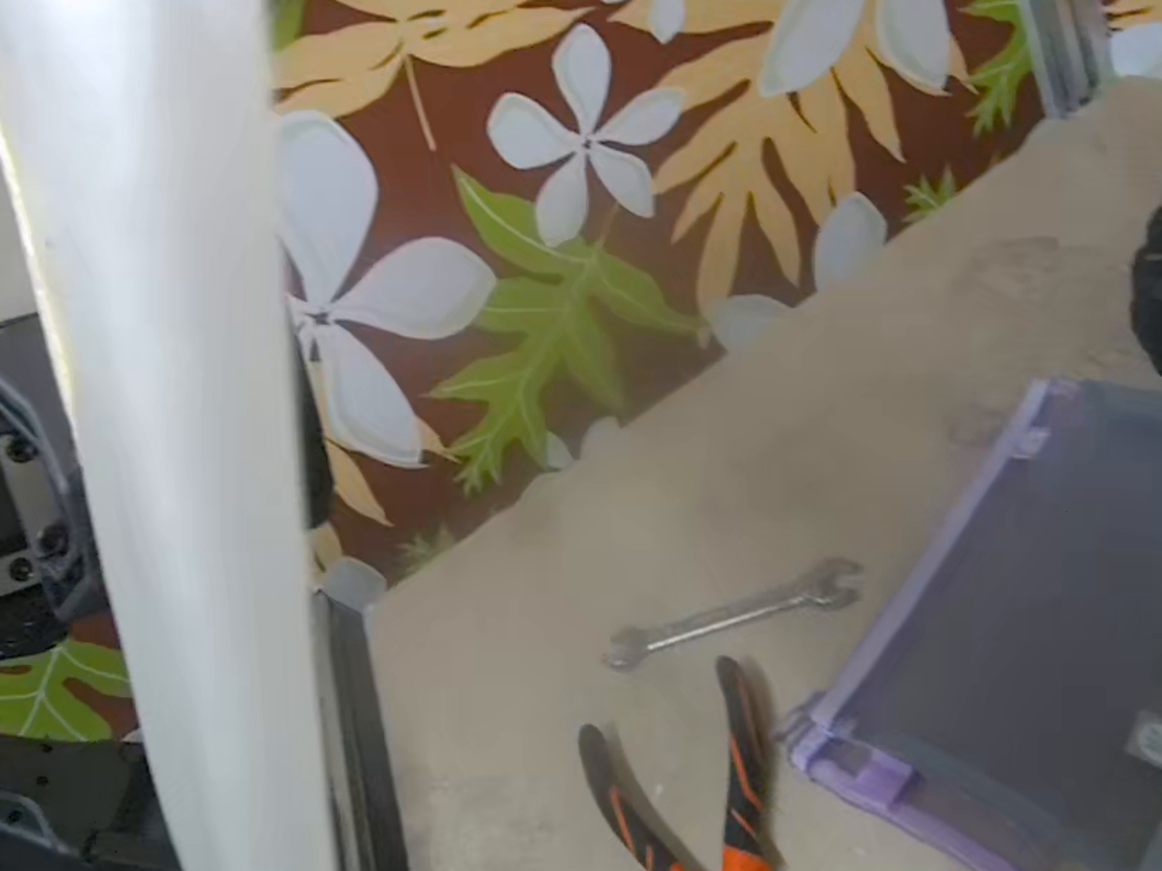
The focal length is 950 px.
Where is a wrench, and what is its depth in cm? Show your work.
Location: (828, 583)
Endpoints: (604, 659), (860, 574)
Size in pixels = √((860 - 604)² + (659 - 574)²) = 270 px
Real size ≈ 15.1 cm
Depth = focal length × real size / size in pixels = 950 × 15.1 / 270 = 53.1 cm
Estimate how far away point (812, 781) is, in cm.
44.0
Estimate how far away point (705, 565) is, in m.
0.582
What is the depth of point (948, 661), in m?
0.442
